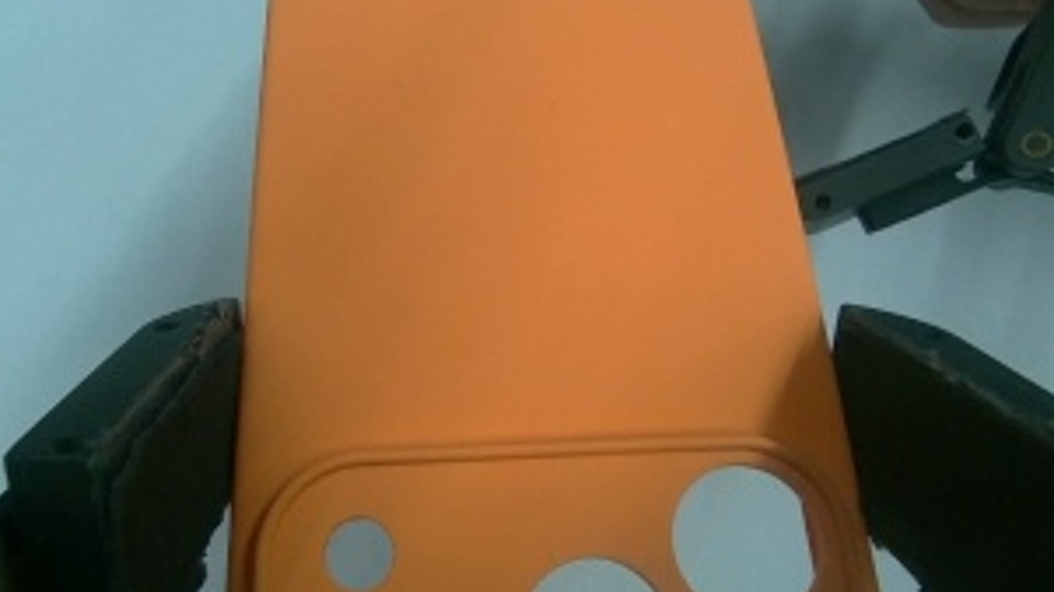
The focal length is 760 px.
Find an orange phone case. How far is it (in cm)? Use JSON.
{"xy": [537, 348], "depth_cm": 8.6}
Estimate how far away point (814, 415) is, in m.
0.083
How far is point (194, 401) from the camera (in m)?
0.075
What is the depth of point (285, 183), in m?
0.093
